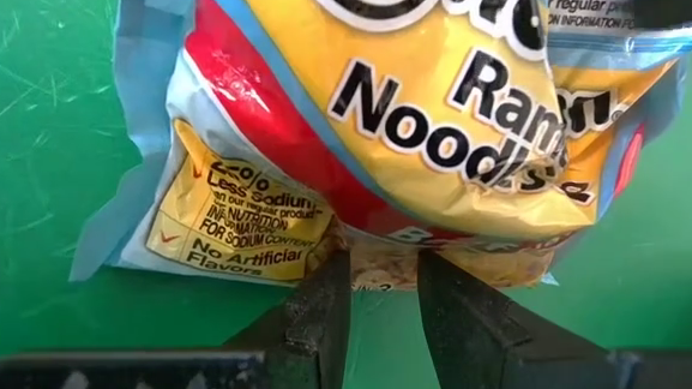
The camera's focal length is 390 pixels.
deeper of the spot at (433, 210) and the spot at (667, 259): The spot at (667, 259)
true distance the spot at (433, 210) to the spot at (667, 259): 19 cm
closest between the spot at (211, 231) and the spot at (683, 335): The spot at (211, 231)
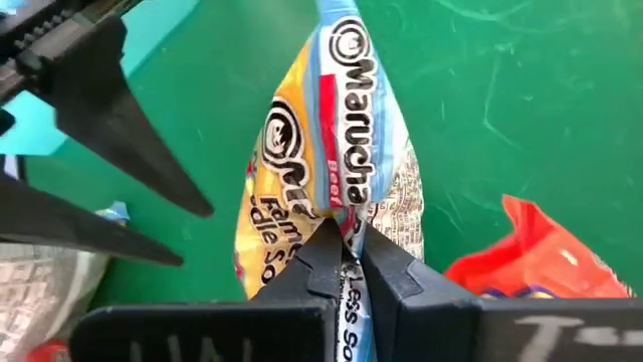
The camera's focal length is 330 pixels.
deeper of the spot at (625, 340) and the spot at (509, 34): The spot at (509, 34)
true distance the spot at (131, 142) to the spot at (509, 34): 18 cm
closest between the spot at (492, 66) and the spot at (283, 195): The spot at (283, 195)
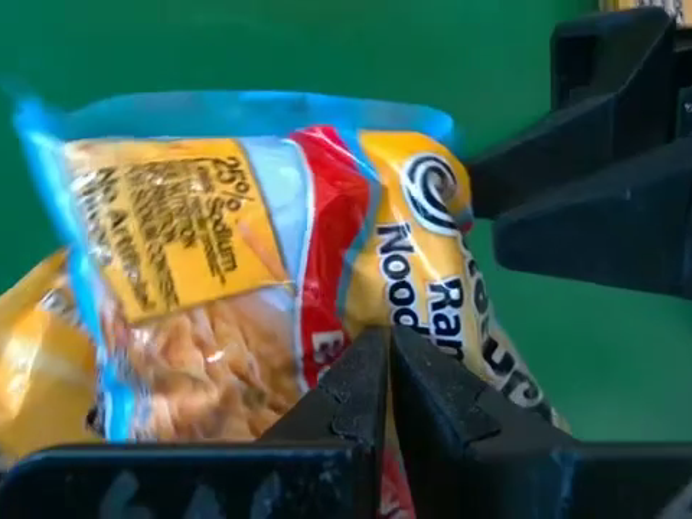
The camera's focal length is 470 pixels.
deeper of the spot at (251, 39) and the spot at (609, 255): The spot at (251, 39)
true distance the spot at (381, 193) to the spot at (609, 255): 5 cm
